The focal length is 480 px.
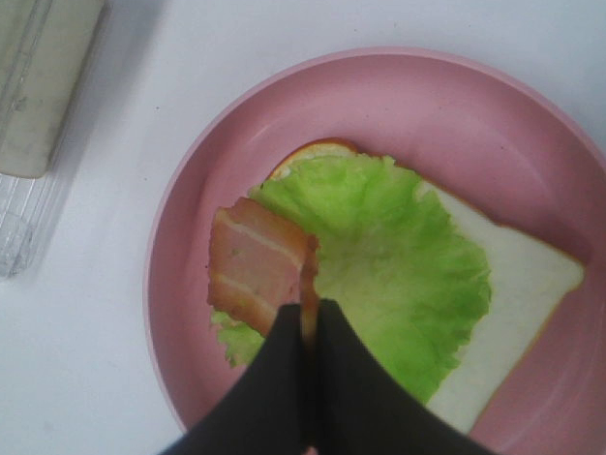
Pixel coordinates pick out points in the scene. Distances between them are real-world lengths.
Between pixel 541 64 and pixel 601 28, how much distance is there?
0.092 ft

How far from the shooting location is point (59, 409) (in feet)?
0.896

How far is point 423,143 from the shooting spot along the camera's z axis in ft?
0.717

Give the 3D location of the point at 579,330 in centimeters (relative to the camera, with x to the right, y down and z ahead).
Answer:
(11.0, 4.1, 19.8)

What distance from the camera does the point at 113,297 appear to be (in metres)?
0.265

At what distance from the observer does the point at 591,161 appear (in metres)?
0.182

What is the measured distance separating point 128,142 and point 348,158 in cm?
12.9

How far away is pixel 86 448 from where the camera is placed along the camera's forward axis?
268 mm

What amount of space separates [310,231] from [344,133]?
51 mm

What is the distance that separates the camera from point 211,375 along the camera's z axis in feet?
0.737

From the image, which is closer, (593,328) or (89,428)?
(593,328)

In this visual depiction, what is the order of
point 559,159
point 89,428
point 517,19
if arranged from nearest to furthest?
point 559,159 → point 517,19 → point 89,428

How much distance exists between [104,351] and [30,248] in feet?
0.243

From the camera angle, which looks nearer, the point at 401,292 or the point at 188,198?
the point at 401,292

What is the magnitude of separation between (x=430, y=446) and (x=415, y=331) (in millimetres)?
141

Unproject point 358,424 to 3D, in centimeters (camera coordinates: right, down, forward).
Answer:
(0.8, 2.8, 6.9)

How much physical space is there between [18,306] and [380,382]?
10.45 inches

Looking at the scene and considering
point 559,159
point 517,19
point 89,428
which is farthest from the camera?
point 89,428

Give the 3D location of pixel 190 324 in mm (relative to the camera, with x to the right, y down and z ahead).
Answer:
(-51, 44, 222)

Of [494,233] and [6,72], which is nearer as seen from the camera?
[494,233]

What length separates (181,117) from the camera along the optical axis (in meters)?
0.257

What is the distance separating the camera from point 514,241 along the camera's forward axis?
0.194m

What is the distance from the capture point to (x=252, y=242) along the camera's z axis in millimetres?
210
